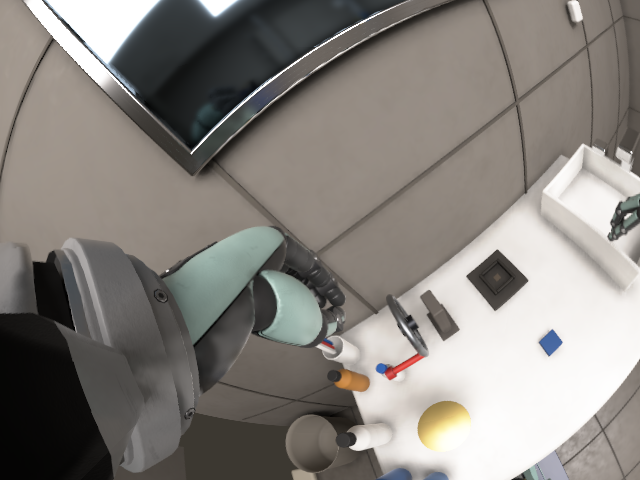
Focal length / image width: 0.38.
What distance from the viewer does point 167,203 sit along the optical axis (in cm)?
34.7

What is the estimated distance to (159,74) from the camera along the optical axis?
223 millimetres

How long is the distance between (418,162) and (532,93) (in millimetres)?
412

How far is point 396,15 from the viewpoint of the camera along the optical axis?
235 mm

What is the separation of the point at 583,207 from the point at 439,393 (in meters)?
0.64

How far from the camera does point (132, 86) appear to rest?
0.22 metres

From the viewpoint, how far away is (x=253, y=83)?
10.68 inches

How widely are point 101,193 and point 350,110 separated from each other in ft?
1.43

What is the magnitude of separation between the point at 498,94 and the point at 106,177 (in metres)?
0.76

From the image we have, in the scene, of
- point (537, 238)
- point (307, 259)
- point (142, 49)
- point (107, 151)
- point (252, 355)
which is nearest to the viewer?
point (307, 259)

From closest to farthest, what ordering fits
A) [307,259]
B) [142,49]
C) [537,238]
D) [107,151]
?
[307,259] → [142,49] → [107,151] → [537,238]

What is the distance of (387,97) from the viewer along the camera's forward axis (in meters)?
0.34

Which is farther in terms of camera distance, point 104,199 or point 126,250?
point 126,250

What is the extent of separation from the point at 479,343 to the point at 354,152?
0.50 metres

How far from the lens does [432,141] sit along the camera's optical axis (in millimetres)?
401

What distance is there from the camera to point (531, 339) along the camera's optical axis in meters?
0.37

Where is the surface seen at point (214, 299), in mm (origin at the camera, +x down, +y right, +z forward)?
(17, -30, 65)

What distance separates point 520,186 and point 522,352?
18.15 inches

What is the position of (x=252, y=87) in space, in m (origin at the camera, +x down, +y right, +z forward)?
(-0.202, -0.089, 0.274)

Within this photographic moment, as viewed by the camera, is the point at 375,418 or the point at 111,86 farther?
the point at 375,418

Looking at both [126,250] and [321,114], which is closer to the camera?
[321,114]

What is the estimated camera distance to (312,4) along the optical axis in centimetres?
21.9

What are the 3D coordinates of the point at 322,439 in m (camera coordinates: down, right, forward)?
(1.315, 0.016, 1.247)
